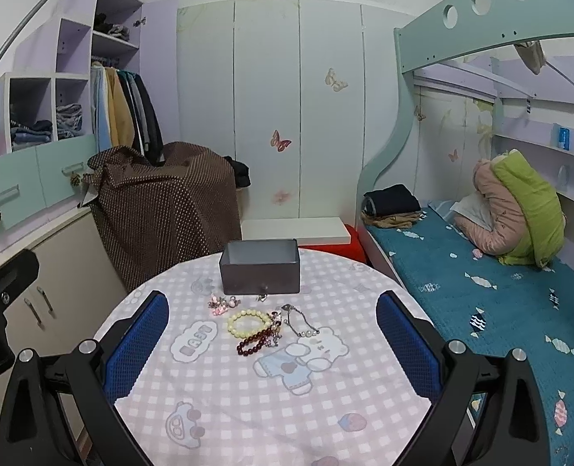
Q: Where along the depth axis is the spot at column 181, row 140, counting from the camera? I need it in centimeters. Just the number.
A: 143.6
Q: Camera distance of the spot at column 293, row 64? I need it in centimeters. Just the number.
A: 127.7
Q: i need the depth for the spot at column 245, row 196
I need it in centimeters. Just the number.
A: 161.1
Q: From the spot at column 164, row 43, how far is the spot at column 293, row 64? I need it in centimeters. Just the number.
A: 81.6
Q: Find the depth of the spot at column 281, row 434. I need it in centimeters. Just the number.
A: 22.1
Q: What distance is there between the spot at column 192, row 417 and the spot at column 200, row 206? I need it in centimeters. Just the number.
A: 75.2
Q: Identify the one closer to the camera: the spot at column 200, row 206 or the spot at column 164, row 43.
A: spot at column 200, row 206
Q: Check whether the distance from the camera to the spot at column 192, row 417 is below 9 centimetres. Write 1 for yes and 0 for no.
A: 0
